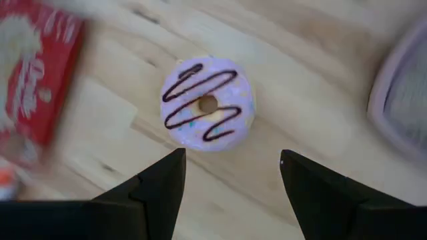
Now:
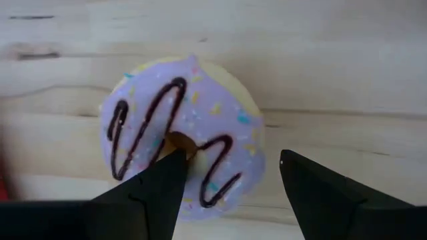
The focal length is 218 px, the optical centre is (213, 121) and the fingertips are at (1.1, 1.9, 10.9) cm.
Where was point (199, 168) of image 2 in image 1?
[215, 117]
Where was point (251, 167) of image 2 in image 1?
[241, 130]
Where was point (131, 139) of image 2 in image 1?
[185, 87]
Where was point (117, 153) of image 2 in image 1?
[172, 90]
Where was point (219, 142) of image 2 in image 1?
[234, 109]
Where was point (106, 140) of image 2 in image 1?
[174, 80]
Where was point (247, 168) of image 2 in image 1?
[239, 130]
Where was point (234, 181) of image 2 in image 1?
[229, 133]
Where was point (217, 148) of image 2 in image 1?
[231, 111]
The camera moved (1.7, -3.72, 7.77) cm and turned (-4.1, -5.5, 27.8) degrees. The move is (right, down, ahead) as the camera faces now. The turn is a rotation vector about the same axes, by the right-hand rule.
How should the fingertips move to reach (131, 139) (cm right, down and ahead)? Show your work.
Same point in image 1: (185, 87)
Lens distortion: small
With the camera's turn undone = (185, 87) rotated by (4.1, 5.5, -27.8) degrees = (189, 84)
Disparity in x = 189 - 131 = 58 px
Pixels from centre = 189 - 213 = -24 px
Depth = (focal length * move right - pixels from centre * move ahead) / disparity = (218 * 1.7 - (-24) * 7.77) / 58 = (370.6 - (-186.48)) / 58 = 557.08 / 58 = 9.6 cm
Right of the camera = (x - centre x) * depth / focal length = (131 - 213) * 9.6 / 218 = -3.6 cm
Down from the camera = (y - centre y) * depth / focal length = (139 - 121) * 9.6 / 218 = 0.8 cm
From the fingertips = (right, down, depth) - fingertips = (-3.6, 0.8, 9.6) - (1.1, 1.9, 10.9) = (-4.7, -1.1, -1.3) cm
If I closed now, would that point be between the fingertips? maybe
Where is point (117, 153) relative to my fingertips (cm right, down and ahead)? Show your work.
Same point in image 1: (172, 90)
Lens distortion: small
With the camera's turn undone = (172, 90) rotated by (4.1, 5.5, -27.8) degrees = (179, 93)
Disparity in x = 179 - 117 = 62 px
Pixels from centre = 179 - 213 = -34 px
Depth = (focal length * move right - pixels from centre * move ahead) / disparity = (218 * 1.7 - (-34) * 7.77) / 62 = (370.6 - (-264.18)) / 62 = 634.78 / 62 = 10.2 cm
Right of the camera = (x - centre x) * depth / focal length = (117 - 213) * 10.2 / 218 = -4.5 cm
Down from the camera = (y - centre y) * depth / focal length = (153 - 121) * 10.2 / 218 = 1.5 cm
From the fingertips = (right, down, depth) - fingertips = (-4.5, 1.5, 10.2) - (1.1, 1.9, 10.9) = (-5.6, -0.4, -0.7) cm
If I closed now, would that point be between the fingertips? no
